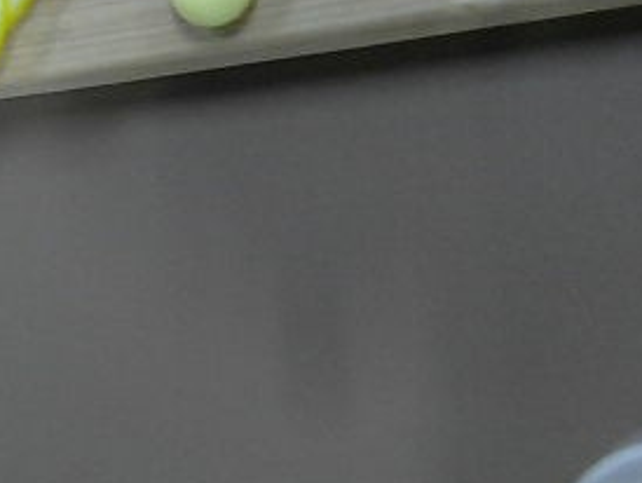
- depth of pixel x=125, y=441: 28.6 centimeters
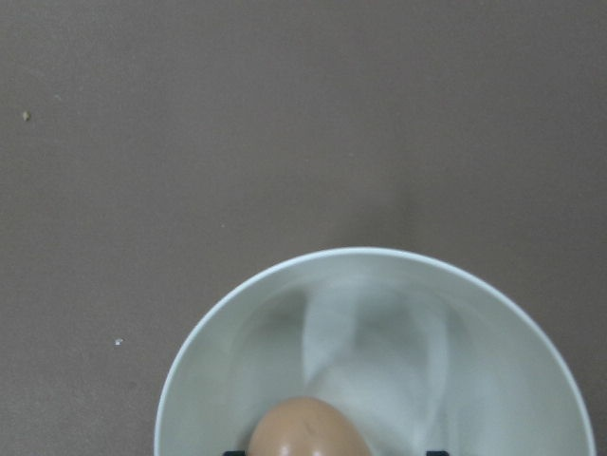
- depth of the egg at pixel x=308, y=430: 14.7 centimeters
